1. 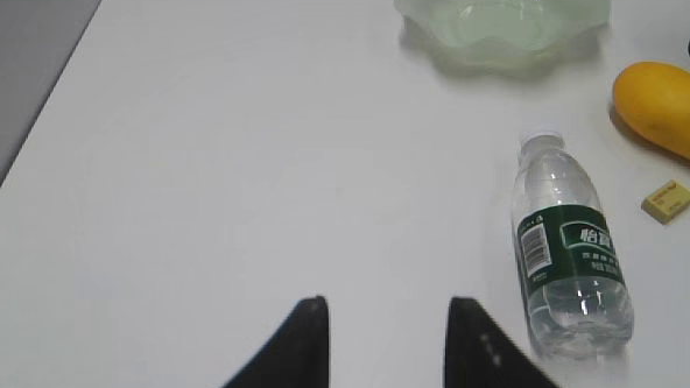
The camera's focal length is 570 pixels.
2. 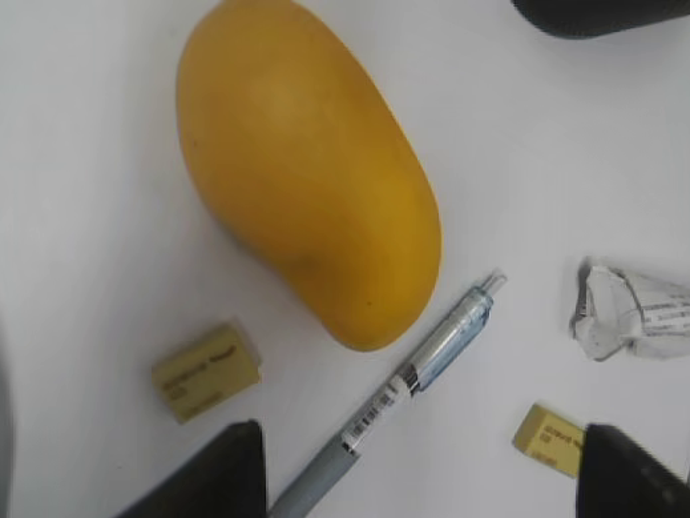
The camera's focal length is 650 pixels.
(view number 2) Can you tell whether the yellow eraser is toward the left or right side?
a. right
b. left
b
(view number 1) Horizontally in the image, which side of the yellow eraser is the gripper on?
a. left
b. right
a
